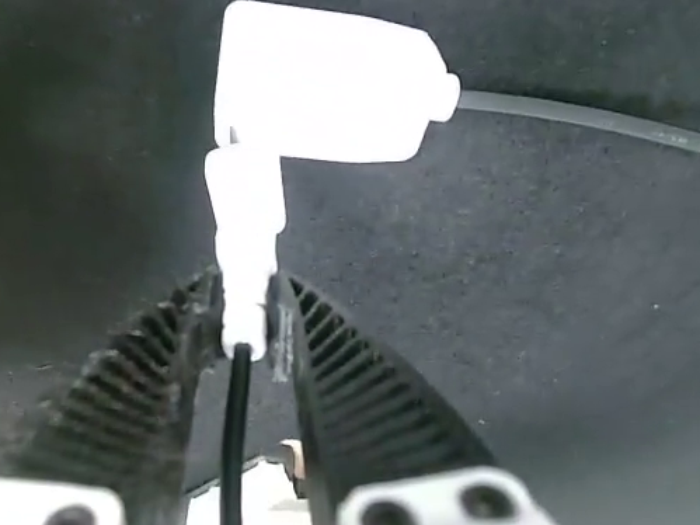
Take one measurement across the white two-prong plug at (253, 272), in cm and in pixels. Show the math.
Actual span ≈ 4.4 cm
Edges: (240, 144), (262, 356)
Span in the image = √((262 − 240)² + (356 − 144)²) = 213 px
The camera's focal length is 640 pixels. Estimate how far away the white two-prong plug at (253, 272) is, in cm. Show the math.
Depth = focal length × actual span ÷ span in the image = 640 × 4.4 ÷ 213 = 13.2 cm
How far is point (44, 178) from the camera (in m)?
0.178
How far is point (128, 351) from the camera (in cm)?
10.5
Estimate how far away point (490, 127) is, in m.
0.163
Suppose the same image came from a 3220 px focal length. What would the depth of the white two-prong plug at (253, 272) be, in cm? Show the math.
Depth = focal length × actual span ÷ span in the image = 3220 × 4.4 ÷ 213 = 66.5 cm
